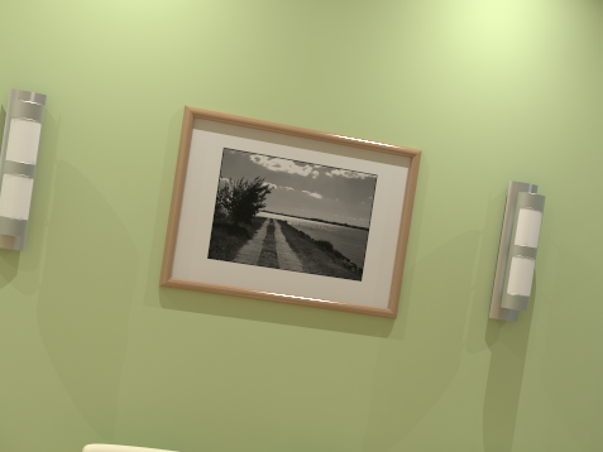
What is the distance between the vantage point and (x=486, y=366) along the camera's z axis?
475 centimetres

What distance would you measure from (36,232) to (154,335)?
60 centimetres

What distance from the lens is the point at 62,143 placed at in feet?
13.6

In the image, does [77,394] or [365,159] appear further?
[365,159]

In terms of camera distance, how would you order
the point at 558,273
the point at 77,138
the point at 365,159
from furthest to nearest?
the point at 558,273, the point at 365,159, the point at 77,138

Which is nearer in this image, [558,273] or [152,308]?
[152,308]

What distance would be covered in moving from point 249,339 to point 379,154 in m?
0.91

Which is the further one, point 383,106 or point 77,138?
point 383,106

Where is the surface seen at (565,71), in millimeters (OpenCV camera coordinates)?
(1112, -649, 4859)

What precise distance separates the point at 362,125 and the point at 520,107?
0.72m

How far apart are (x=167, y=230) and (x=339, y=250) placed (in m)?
0.71

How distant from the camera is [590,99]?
490 cm

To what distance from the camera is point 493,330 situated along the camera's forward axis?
4756 millimetres

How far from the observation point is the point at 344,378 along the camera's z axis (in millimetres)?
4533

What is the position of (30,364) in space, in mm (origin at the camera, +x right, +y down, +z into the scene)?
(-1010, 516, 4117)

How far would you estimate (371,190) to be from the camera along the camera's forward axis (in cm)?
457

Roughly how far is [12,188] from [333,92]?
1.34 m

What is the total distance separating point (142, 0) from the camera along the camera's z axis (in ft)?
14.0

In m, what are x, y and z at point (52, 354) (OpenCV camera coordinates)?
(-0.93, 0.48, 4.15)

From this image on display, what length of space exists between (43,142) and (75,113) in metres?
0.16

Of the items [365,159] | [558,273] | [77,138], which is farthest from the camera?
[558,273]

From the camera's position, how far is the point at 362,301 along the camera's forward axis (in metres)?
4.56

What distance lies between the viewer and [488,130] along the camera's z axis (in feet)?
15.6
